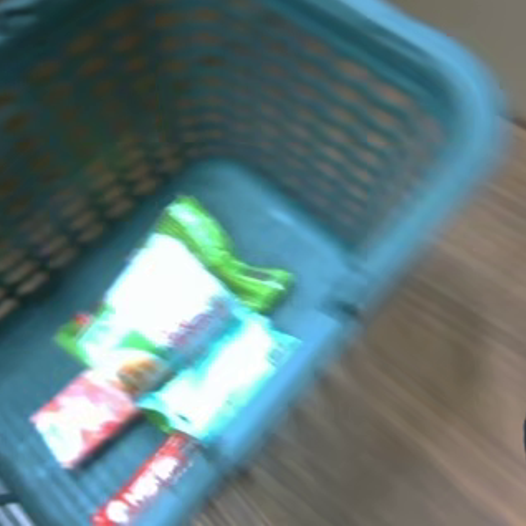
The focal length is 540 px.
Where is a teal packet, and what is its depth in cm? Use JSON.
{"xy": [204, 396], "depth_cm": 43.3}
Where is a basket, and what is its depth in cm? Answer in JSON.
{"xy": [189, 68], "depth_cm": 47.1}
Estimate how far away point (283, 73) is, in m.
0.42
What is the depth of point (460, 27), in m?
0.59
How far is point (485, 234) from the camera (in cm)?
56.9
